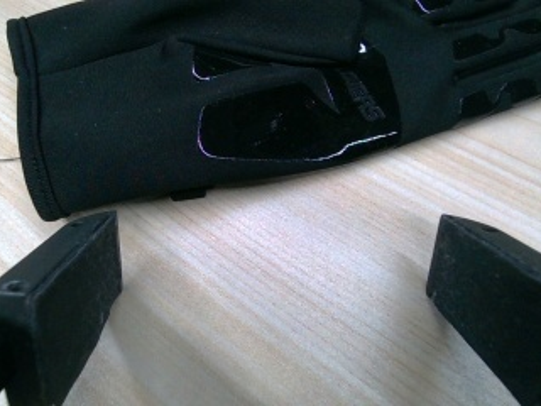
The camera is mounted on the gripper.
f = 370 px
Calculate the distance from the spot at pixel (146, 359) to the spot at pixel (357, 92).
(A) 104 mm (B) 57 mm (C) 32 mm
(A)
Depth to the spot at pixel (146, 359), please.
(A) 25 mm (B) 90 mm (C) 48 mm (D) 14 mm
(B)
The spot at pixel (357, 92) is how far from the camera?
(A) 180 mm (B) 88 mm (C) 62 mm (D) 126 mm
(D)
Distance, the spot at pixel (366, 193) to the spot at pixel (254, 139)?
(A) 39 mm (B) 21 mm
(A)
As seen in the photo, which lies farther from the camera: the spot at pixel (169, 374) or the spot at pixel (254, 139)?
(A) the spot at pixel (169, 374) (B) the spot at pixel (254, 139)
(B)
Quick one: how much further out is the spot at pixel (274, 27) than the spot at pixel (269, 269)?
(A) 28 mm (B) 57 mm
(A)
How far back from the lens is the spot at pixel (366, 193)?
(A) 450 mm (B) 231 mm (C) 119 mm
(C)
